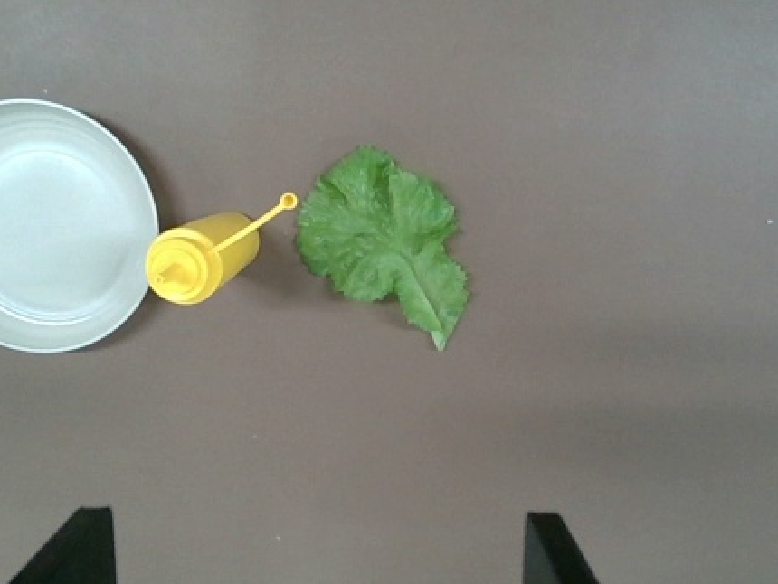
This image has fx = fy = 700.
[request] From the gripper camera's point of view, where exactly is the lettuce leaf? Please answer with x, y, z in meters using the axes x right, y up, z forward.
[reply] (0.004, 0.041, 0.547)
